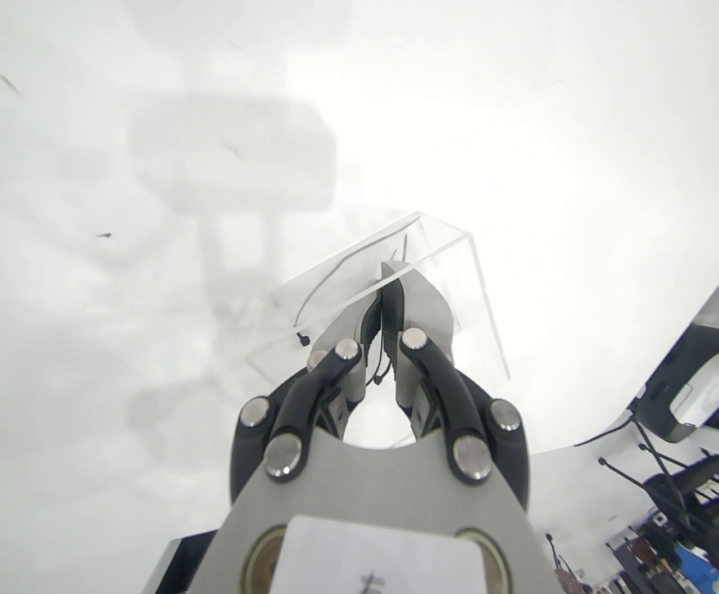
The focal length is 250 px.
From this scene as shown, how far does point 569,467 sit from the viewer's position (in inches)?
80.69

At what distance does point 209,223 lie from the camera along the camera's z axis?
0.359ft

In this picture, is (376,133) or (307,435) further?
(376,133)

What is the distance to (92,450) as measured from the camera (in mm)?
143

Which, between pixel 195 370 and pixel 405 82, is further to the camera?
pixel 195 370

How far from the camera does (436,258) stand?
0.480 feet

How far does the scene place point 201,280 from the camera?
0.390ft

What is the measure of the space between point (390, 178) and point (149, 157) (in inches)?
3.76

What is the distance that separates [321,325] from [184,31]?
0.130 m

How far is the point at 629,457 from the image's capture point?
2281 mm

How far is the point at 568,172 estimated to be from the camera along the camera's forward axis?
5.64 inches

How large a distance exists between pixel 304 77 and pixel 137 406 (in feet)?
0.614

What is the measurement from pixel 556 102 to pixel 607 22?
0.119 feet

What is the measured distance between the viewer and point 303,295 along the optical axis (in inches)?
5.34

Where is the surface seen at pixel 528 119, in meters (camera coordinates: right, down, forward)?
(0.074, -0.079, 0.125)

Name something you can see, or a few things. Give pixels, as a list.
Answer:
- clear bent acrylic bracket [444,239]
- thin black plastic zip tie [314,289]

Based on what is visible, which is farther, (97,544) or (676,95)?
(97,544)

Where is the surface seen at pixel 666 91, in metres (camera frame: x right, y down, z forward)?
(0.156, -0.101, 0.136)
